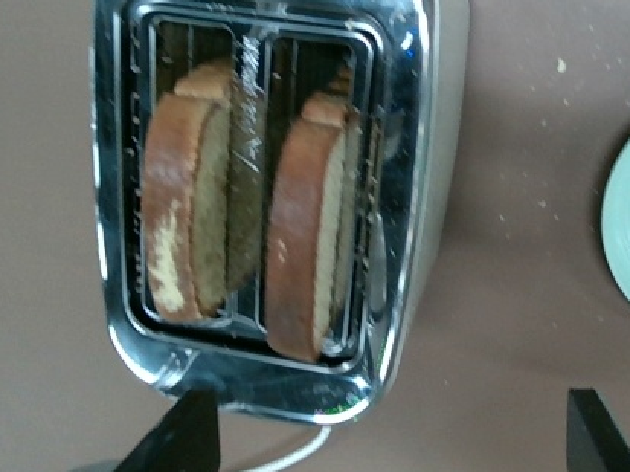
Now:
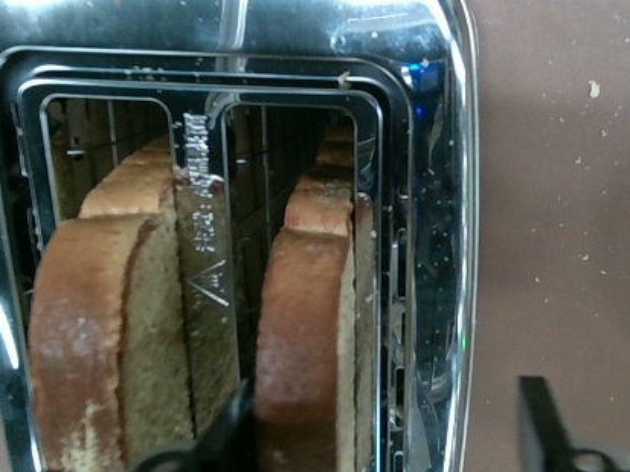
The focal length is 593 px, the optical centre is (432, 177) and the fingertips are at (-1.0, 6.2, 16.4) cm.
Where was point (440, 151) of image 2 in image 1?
[407, 79]
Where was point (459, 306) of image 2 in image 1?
[414, 188]
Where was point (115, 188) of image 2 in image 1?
[195, 81]
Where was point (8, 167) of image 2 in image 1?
[125, 64]
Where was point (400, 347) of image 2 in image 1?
[370, 212]
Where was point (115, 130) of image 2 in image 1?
[192, 49]
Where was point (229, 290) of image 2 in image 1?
[260, 165]
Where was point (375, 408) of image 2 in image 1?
[350, 260]
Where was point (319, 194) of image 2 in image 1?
[326, 101]
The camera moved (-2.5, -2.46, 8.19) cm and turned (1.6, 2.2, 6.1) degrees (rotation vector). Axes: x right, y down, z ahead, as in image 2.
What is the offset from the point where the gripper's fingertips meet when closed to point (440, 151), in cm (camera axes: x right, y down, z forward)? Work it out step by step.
In image 1: (407, 79)
Lens distortion: small
With the camera's turn undone = (407, 79) rotated by (-1.6, -2.2, -6.1) degrees = (375, 100)
Shift in x = 375 - 440 = -65 px
Pixels from centre = 375 - 432 = -57 px
Depth = (focal length * move right - pixels from centre * move ahead) / shift = (593 * (-2.5) - (-57) * 8.19) / (-65) = (-1482.5 - (-466.83)) / (-65) = -1015.67 / (-65) = 15.6 cm
Right of the camera = (x - centre x) * depth / focal length = (440 - 432) * 15.6 / 593 = 0.2 cm
Down from the camera = (y - centre y) * depth / focal length = (151 - 177) * 15.6 / 593 = -0.7 cm
From the fingertips = (right, down, depth) - fingertips = (0.2, -0.7, 15.6) - (-1.0, 6.2, 16.4) = (1.2, -6.9, -0.8) cm
Between the fingers? no
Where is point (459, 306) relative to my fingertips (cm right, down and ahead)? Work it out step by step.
In image 1: (414, 188)
Lens distortion: small
With the camera's turn undone = (414, 188) rotated by (-1.6, -2.2, -6.1) degrees = (393, 208)
Shift in y = 208 - 306 = -98 px
Pixels from centre = 208 - 177 = 31 px
Depth = (focal length * move down - pixels from centre * move ahead) / shift = (593 * (-2.46) - 31 * 8.19) / (-98) = (-1458.78 - 253.89) / (-98) = -1712.67 / (-98) = 17.5 cm
Right of the camera = (x - centre x) * depth / focal length = (459 - 432) * 17.5 / 593 = 0.8 cm
Down from the camera = (y - centre y) * depth / focal length = (306 - 177) * 17.5 / 593 = 3.8 cm
From the fingertips = (right, down, depth) - fingertips = (0.8, 3.8, 17.5) - (-1.0, 6.2, 16.4) = (1.8, -2.4, 1.1) cm
Between the fingers? no
